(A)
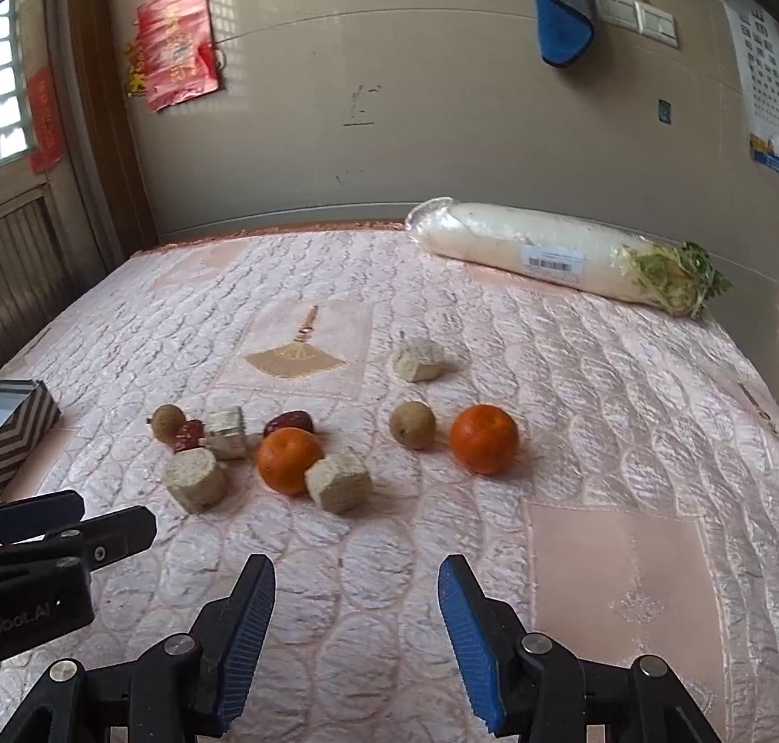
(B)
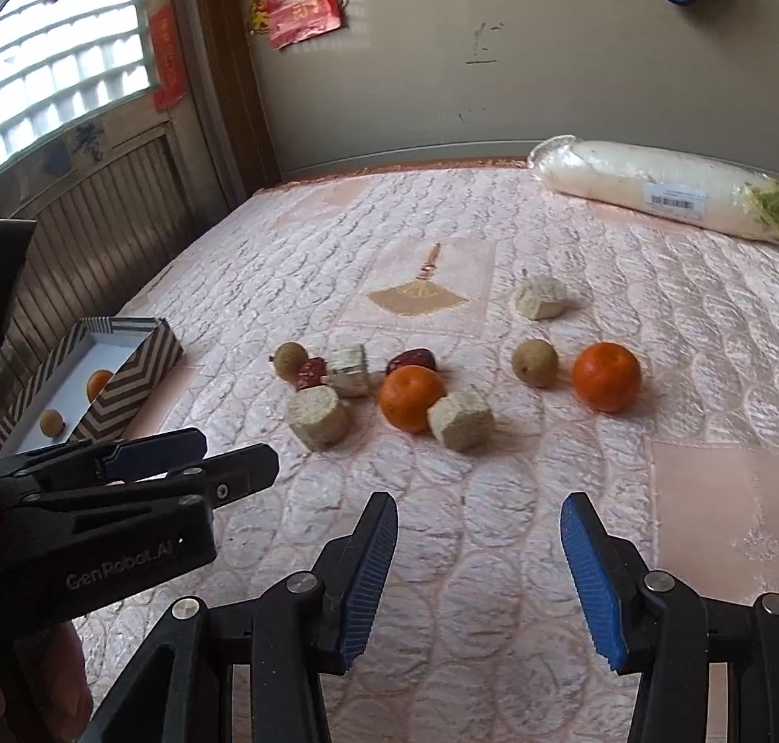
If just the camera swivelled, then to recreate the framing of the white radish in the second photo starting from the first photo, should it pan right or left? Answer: left
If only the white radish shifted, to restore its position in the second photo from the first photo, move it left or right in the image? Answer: right
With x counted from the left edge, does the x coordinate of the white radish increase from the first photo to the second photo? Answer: yes
